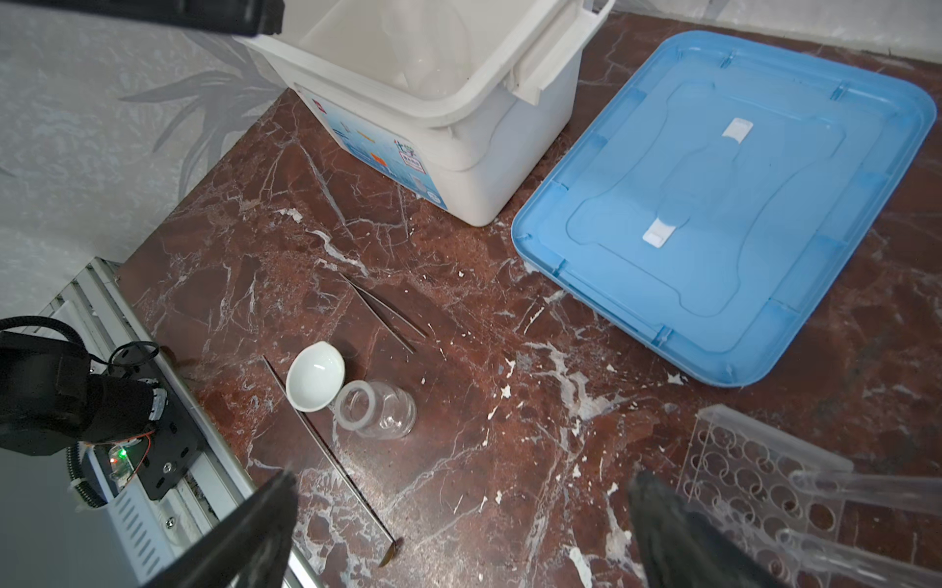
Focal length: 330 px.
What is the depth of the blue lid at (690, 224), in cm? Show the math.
Actual span ~ 33.6 cm
Edges: (620, 327), (808, 55)
Span in the image = sqrt((808 - 620)**2 + (327 - 55)**2) = 331 px
Depth = focal length * actual span / span in the image = 330 * 33.6 / 331 = 33.5 cm
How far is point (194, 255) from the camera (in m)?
0.487
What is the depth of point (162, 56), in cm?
49.8
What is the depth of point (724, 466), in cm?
24.9
